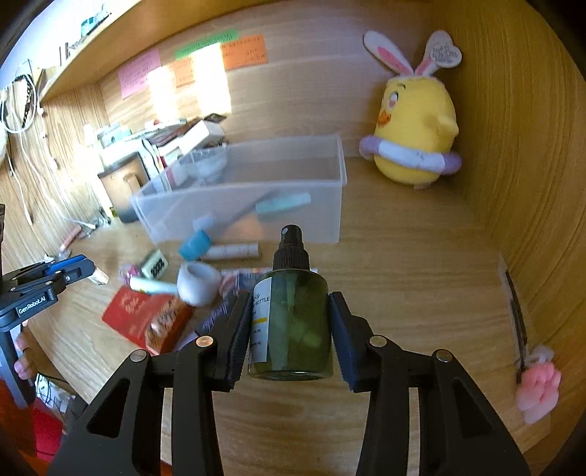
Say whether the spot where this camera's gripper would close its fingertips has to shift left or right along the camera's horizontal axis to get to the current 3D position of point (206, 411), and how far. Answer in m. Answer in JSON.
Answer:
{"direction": "left", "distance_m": 0.024}

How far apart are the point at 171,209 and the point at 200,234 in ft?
0.16

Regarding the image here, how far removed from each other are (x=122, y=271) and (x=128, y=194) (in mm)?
145

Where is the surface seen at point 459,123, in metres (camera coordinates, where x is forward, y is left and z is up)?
(0.234, -0.258, 0.181)

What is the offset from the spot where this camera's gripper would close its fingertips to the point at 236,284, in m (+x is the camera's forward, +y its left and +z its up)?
(0.049, 0.044, 0.003)

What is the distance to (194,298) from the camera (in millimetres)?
173

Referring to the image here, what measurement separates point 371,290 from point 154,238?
279 mm

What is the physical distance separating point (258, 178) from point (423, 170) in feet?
0.83

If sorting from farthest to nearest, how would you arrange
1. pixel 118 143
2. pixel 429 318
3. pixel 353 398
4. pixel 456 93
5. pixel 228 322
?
1. pixel 118 143
2. pixel 456 93
3. pixel 429 318
4. pixel 353 398
5. pixel 228 322

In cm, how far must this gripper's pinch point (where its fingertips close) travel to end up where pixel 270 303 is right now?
3.2

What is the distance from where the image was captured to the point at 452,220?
23.8 centimetres

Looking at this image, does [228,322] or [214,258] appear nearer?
[228,322]

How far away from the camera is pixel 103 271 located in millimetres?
253

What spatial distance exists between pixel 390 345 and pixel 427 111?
0.926 feet

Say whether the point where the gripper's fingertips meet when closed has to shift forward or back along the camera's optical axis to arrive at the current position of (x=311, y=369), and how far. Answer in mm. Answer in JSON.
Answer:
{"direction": "back", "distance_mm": 47}

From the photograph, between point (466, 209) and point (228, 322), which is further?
point (466, 209)

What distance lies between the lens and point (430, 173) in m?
0.25

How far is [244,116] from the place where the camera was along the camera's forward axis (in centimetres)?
39.8

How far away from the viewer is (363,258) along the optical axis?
21.5 cm

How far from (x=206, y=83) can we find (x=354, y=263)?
43.8 cm

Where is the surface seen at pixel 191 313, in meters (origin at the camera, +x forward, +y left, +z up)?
(0.179, 0.085, -0.062)

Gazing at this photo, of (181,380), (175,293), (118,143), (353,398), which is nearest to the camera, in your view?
(181,380)

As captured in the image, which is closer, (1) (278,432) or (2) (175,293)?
(1) (278,432)

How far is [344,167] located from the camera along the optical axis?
0.689 feet

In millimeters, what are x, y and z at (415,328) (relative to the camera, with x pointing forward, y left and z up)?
(149, -99, -67)

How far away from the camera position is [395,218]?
25.5cm

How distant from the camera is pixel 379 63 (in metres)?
0.28
